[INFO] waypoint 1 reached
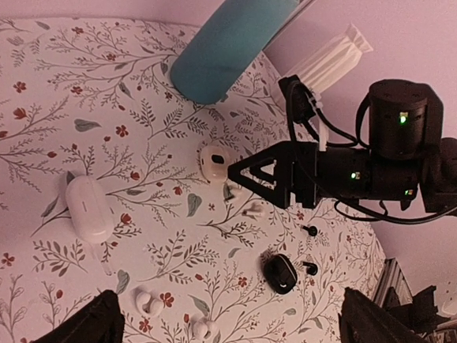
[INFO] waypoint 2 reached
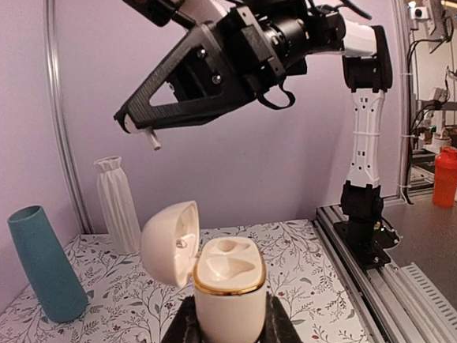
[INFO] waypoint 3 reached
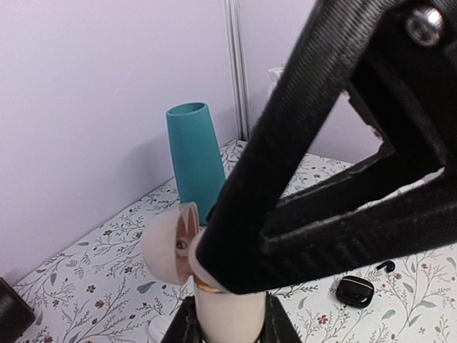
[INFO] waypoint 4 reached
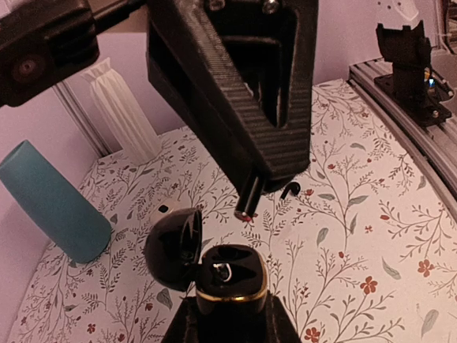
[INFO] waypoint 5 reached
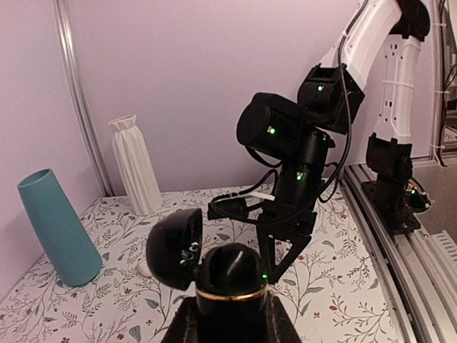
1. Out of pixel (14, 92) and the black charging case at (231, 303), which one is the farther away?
pixel (14, 92)
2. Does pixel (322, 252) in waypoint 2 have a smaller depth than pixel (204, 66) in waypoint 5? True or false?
true
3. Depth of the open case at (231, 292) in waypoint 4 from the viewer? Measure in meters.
0.068
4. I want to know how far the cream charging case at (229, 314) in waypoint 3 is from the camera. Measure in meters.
0.069
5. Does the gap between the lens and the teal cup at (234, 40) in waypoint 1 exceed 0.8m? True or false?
false
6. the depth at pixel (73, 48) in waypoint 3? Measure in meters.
0.400
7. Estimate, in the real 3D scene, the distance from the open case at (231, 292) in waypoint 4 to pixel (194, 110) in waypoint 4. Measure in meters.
0.066
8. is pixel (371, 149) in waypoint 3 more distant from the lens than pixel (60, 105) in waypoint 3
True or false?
true
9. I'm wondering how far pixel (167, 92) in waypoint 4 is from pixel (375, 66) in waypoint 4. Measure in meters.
0.626
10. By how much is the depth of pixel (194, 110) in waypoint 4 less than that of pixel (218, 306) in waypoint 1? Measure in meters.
0.180
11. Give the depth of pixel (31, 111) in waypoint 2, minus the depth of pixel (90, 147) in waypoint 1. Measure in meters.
0.316
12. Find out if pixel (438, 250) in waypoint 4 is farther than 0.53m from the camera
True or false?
false
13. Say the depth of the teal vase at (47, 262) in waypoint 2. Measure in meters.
0.366
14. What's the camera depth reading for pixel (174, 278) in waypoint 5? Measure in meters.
0.082
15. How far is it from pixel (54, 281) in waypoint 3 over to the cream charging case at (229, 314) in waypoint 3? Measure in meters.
0.476
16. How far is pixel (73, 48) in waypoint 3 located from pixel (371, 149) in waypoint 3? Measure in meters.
0.716
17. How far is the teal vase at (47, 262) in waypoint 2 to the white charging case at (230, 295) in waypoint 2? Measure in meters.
0.444
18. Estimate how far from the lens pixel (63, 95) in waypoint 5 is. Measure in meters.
0.662
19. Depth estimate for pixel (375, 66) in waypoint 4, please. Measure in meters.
0.553
